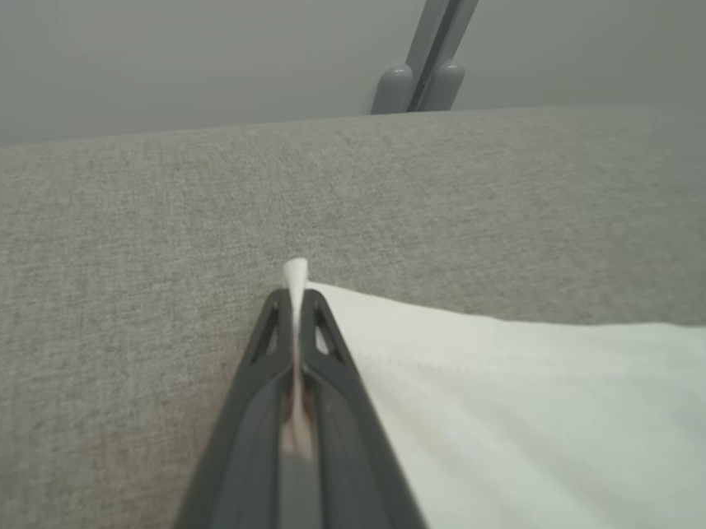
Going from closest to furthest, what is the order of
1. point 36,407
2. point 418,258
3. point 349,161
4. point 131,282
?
point 36,407 < point 131,282 < point 418,258 < point 349,161

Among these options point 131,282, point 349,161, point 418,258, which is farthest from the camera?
point 349,161

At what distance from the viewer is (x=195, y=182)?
125 mm

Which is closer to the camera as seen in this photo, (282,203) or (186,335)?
(186,335)

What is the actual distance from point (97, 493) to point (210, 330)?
4.0 centimetres

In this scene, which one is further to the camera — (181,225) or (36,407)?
(181,225)

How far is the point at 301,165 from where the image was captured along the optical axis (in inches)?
5.54

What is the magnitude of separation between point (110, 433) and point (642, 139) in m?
0.249

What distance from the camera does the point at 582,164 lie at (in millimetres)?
179

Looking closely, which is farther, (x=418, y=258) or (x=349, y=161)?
(x=349, y=161)

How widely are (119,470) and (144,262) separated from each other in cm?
5.2

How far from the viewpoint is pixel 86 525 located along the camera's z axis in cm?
6.6

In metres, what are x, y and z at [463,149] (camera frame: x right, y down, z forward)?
(0.044, -0.046, 0.168)

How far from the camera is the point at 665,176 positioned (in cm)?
18.9

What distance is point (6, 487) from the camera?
0.217 ft

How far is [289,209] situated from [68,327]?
6.9 cm

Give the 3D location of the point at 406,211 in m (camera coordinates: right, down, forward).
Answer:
(0.018, -0.018, 0.137)

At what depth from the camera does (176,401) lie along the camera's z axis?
83 millimetres

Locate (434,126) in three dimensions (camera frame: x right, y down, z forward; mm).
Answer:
(34, -59, 176)

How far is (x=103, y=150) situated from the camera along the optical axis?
0.127 metres

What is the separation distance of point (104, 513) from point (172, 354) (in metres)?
0.034

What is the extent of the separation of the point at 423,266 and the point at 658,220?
4.14 inches

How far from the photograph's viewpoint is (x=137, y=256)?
103 mm
